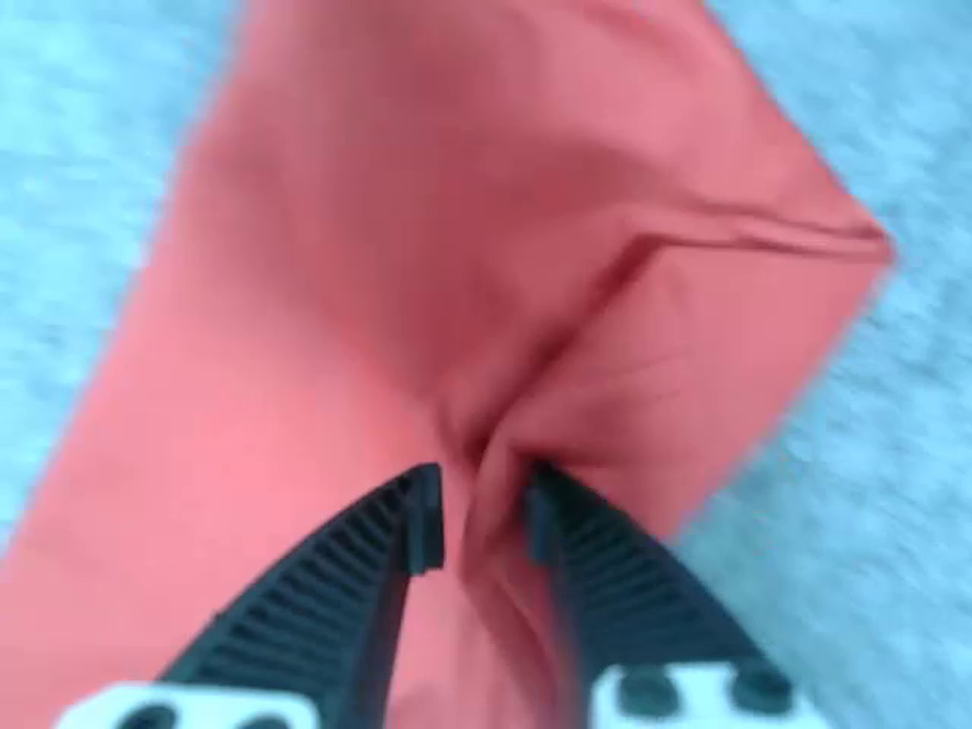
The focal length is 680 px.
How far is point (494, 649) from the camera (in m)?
0.16
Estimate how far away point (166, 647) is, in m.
0.19
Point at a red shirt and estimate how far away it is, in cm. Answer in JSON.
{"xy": [454, 227], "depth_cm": 14.5}
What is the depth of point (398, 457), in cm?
16.1
